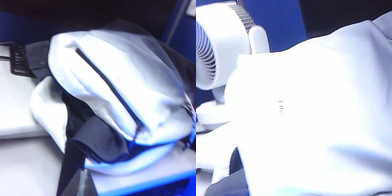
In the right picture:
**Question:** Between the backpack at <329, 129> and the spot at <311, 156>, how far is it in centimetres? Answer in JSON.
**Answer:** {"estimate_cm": 3.1}

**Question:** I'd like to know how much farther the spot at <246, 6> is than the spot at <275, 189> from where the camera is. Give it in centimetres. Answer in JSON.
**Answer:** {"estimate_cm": 79.9}

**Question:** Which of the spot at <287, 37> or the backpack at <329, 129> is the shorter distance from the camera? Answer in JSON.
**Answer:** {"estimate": "backpack at <329, 129>"}

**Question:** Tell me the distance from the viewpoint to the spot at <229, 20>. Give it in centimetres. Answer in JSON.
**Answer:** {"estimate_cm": 83.7}

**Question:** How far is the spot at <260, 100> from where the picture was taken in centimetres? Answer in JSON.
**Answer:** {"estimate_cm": 38.7}

